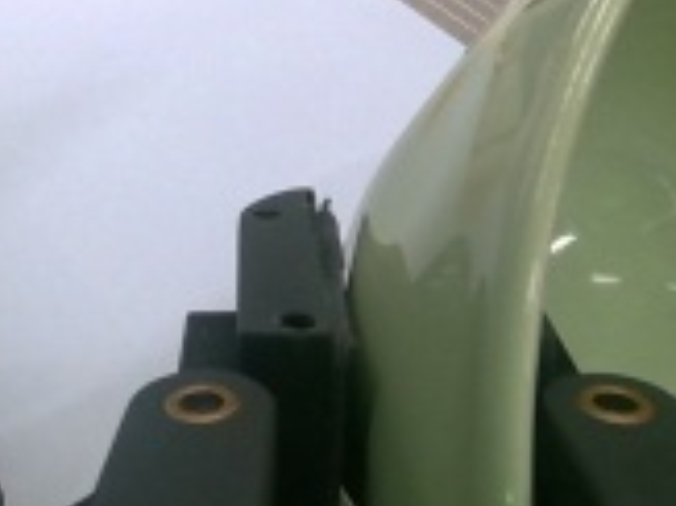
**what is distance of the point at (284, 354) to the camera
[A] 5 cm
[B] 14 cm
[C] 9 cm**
[C]

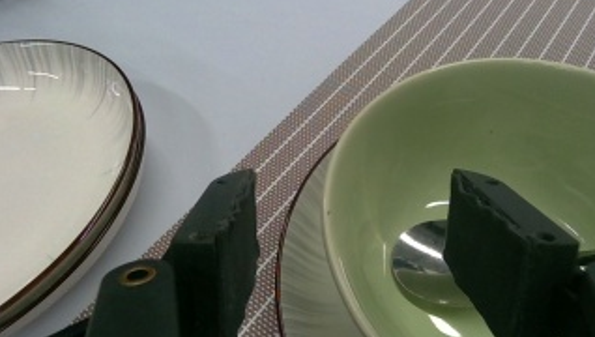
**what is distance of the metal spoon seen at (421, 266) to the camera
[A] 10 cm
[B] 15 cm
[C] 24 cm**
[B]

